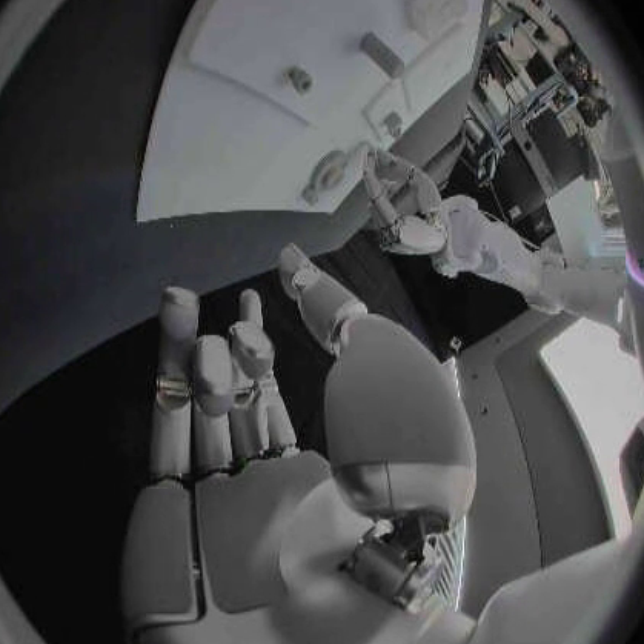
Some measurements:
> camera to the surface at (374, 140) longer than camera to the surface at (195, 136)?
Yes
> camera to the surface at (308, 219) longer than camera to the surface at (222, 237)?
Yes
> camera to the surface at (123, 211) longer than camera to the surface at (211, 249)?
No
> If I'm looking through this camera, how far away is the surface at (202, 191)? Reply in plain English.
About 156 millimetres.
